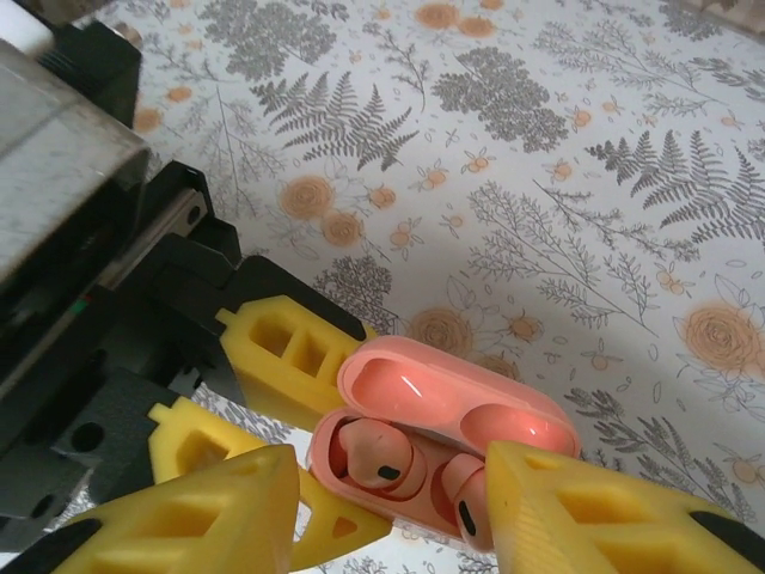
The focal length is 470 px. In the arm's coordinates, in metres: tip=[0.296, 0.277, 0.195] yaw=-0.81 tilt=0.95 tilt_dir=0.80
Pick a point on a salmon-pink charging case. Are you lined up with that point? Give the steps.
Salmon-pink charging case: pixel (452, 405)
Going straight down, the gripper lands at: (394, 473)
Error right in the image ≈ 0.014 m
Error up in the image ≈ 0.014 m
Image right, in the arm's axes = (cos(yaw), sin(yaw)) = (cos(-0.81), sin(-0.81)) = (0.689, -0.724)
Image up, in the arm's axes = (-sin(yaw), cos(yaw)) = (0.724, 0.689)
Move = error right · image right + error up · image up = 0.014 · (0.689, -0.724) + 0.014 · (0.724, 0.689) = (0.020, 0.000) m
New position = tip + move = (0.296, 0.277) + (0.020, 0.000) = (0.316, 0.277) m
Distance to move = √(0.020² + 0.000²) = 0.02000 m
Lined up (within 0.02 m)? 0.02000 ≥ 0.02, so no
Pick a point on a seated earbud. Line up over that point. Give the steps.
Seated earbud: pixel (463, 478)
Going straight down, the gripper lands at: (394, 473)
Error right in the image ≈ 0.016 m
Error up in the image ≈ 0.000 m
Image right, in the arm's axes = (cos(yaw), sin(yaw)) = (cos(-0.81), sin(-0.81)) = (0.689, -0.724)
Image up, in the arm's axes = (-sin(yaw), cos(yaw)) = (0.724, 0.689)
Move = error right · image right + error up · image up = 0.016 · (0.689, -0.724) + 0.000 · (0.724, 0.689) = (0.011, -0.012) m
New position = tip + move = (0.296, 0.277) + (0.011, -0.012) = (0.307, 0.265) m
Distance to move = √(0.011² + (-0.012)²) = 0.016 m
Lined up before moving (within 0.02 m)? 0.016 < 0.02, so yes
